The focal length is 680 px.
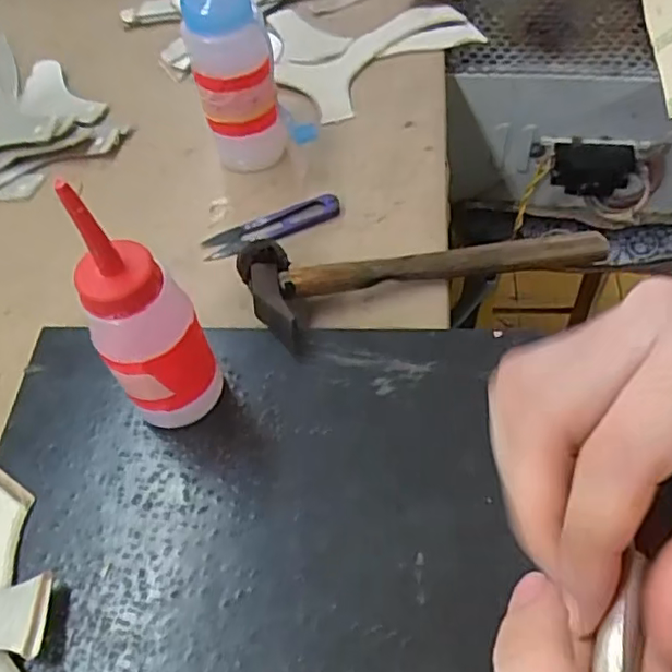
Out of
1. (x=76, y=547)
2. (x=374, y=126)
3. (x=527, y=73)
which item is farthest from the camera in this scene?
(x=527, y=73)

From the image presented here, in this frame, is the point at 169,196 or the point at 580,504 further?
the point at 169,196

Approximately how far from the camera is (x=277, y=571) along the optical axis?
0.326 m

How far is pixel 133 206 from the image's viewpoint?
1.713 feet

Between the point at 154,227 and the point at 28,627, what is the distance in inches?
11.61

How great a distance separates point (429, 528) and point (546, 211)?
1.557ft

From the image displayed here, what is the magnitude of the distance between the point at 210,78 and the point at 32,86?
23.1 centimetres

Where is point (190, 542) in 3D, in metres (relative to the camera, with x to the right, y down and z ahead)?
(-0.072, 0.102, 0.336)

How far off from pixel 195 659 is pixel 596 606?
20.9 centimetres

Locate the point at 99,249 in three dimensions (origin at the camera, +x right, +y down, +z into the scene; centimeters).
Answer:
(-9.9, -3.6, 28.4)

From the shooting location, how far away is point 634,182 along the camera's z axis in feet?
2.102

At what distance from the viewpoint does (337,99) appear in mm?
562

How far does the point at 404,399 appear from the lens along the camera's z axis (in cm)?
37.0

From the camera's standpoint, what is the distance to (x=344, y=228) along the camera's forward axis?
0.481 metres

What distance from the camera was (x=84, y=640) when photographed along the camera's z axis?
31.2 cm

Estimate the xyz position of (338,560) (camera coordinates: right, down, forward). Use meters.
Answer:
(0.001, 0.108, 0.326)

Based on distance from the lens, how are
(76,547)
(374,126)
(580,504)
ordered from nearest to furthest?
(580,504)
(76,547)
(374,126)

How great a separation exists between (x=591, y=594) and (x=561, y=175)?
0.548m

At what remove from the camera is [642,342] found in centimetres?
17.2

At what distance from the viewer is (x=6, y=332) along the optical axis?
44.7cm

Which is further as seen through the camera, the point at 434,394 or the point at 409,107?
the point at 409,107

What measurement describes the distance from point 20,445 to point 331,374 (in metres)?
0.175
